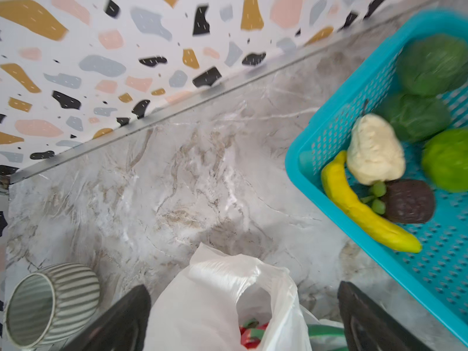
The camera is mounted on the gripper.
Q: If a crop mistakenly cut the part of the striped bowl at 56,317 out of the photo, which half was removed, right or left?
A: left
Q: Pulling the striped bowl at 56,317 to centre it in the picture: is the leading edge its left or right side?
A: right
